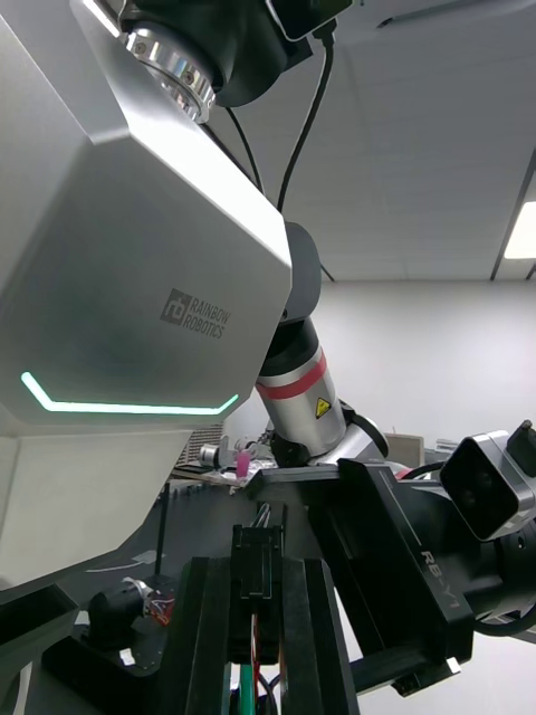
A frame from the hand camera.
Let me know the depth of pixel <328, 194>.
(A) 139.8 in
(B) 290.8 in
(A) 139.8 in
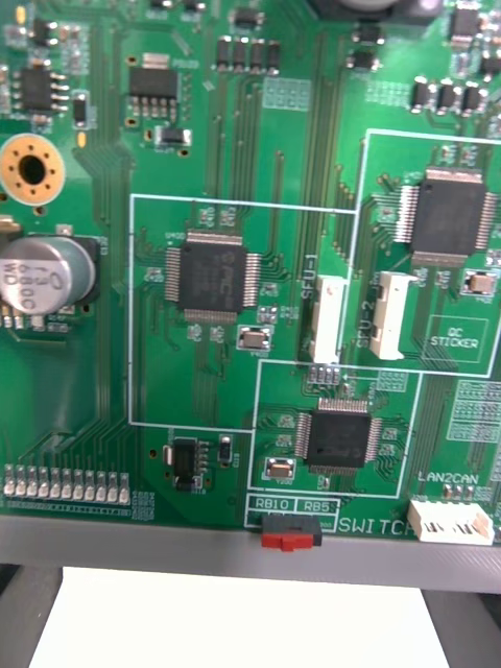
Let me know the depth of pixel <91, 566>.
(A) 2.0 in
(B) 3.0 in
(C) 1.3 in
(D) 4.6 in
(B) 3.0 in
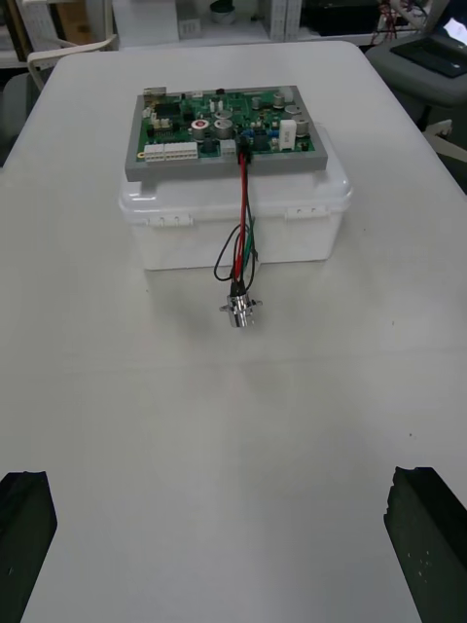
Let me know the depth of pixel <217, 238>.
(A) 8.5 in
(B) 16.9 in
(B) 16.9 in
